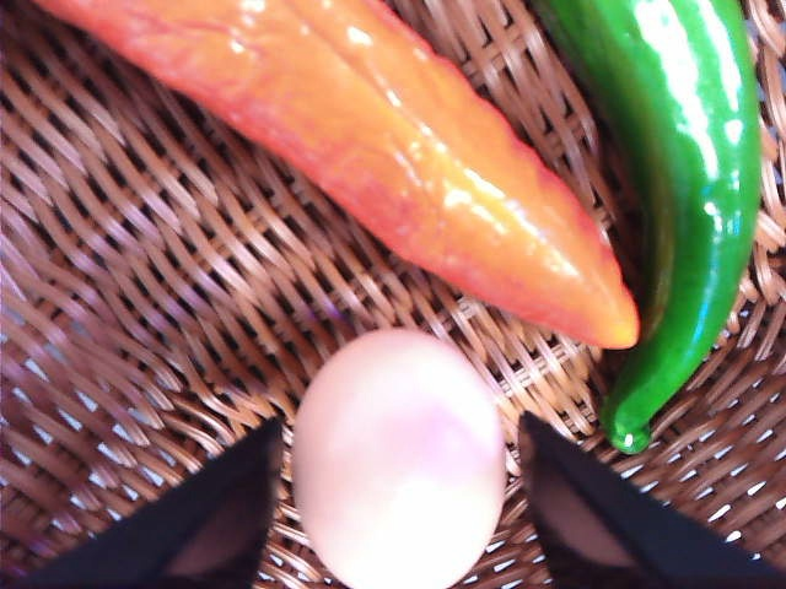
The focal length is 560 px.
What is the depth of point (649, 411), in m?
0.127
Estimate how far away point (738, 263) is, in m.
0.107
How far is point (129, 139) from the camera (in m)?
0.114
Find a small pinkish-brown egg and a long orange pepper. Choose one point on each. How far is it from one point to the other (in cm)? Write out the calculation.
Small pinkish-brown egg: pixel (399, 457), depth ≈ 10.0 cm
Long orange pepper: pixel (381, 160), depth ≈ 9.0 cm
Gap across the image ≈ 5.1 cm
Depth gap = 10.0 - 9.0 = 1.0 cm
Total distance = √(gap across the image² + depth gap²) = √(5.1² + 1.0²) = 5.2 cm
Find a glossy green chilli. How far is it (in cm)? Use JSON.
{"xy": [688, 184], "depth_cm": 10.0}
